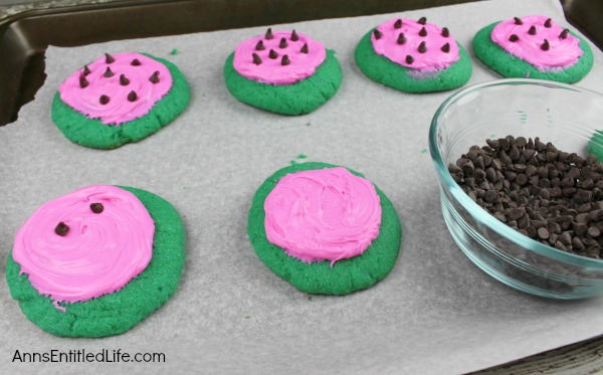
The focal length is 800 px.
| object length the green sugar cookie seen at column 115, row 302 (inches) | 2.6 |
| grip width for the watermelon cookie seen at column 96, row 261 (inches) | 2.9 |
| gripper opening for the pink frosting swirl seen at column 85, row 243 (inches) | 2.2 |
